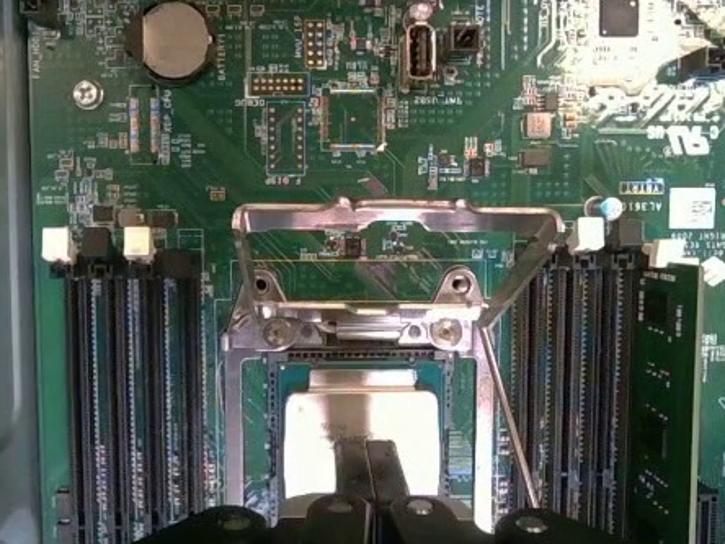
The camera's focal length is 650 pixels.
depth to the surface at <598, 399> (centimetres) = 18.7
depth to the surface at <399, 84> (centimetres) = 17.9
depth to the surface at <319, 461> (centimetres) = 17.7
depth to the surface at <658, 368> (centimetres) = 17.3
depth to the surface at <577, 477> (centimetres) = 19.0
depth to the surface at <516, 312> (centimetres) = 18.4
